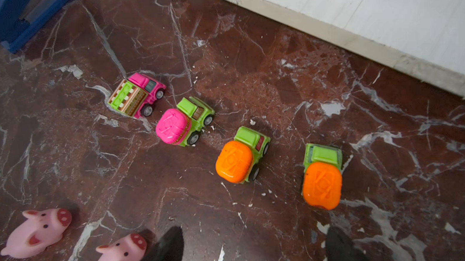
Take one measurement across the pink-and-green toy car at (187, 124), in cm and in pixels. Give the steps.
Real size: about 3.7 cm
Edge pixels: (168, 109), (199, 133)
Size in pixels = sqrt((199 - 168)^2 + (133 - 109)^2) = 39 px
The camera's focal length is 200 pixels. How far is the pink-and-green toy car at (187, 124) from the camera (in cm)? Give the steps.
Distance = focal length * real size / size in pixels = 200 * 3.7 / 39 = 19.0 cm
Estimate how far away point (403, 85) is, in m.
0.188
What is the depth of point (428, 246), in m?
0.146
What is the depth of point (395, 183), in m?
0.163
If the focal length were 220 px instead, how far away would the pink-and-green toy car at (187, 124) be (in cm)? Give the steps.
Distance = focal length * real size / size in pixels = 220 * 3.7 / 39 = 20.9 cm
